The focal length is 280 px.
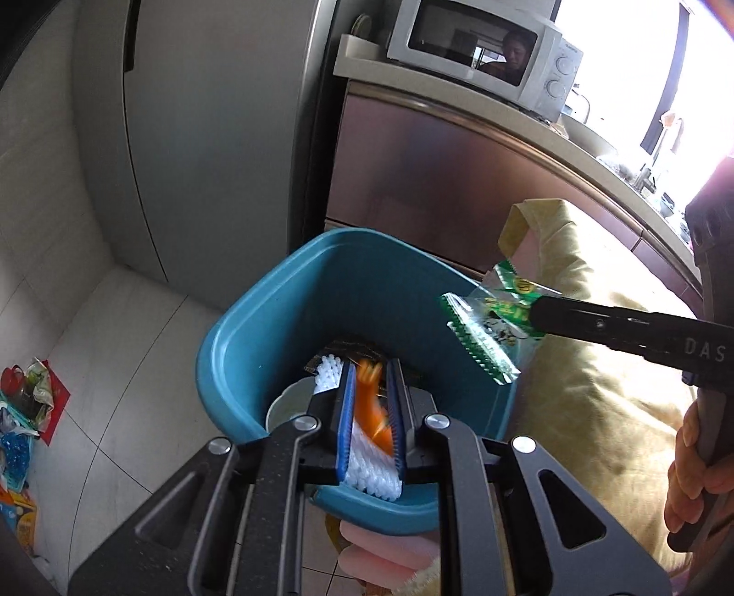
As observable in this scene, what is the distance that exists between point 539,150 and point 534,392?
459 millimetres

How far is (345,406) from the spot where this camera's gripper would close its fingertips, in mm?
40

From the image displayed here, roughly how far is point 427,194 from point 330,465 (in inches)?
21.42

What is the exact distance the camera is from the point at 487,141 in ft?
1.374

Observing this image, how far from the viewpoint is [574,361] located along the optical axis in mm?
142

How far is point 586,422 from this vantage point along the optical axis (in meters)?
0.108

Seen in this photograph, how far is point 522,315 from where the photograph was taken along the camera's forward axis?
0.442 feet

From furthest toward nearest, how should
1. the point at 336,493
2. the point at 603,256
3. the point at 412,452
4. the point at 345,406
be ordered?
the point at 603,256 > the point at 336,493 > the point at 345,406 > the point at 412,452

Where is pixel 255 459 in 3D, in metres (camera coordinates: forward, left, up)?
(0.068, 0.033, -0.048)

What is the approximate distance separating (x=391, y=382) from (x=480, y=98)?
0.487 m

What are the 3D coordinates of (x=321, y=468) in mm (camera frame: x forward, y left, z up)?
(65, 13, -46)

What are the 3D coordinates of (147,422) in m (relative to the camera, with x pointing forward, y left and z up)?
(0.605, 0.684, -0.389)

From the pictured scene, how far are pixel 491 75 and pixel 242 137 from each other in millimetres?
560

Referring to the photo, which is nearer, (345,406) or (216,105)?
(345,406)

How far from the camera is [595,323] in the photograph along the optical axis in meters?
0.099

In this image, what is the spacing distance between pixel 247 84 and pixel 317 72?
12.3 centimetres

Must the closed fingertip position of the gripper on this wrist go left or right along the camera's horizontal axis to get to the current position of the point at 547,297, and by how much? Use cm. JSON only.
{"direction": "right", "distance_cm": 9.0}

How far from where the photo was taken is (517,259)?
41.5cm

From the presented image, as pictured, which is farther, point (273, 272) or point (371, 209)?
point (371, 209)

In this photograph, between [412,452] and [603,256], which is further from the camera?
[603,256]

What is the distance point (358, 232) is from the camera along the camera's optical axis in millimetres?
240

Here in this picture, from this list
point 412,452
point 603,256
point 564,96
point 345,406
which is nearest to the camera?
point 412,452

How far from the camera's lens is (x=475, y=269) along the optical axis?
0.628m

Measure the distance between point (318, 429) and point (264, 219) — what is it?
561 mm

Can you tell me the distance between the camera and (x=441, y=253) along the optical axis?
62.3 centimetres

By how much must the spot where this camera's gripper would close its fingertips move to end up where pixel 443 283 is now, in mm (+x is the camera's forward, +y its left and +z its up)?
(109, -64, 47)

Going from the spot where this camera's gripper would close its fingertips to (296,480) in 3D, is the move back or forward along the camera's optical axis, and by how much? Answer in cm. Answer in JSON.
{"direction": "back", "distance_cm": 7.5}
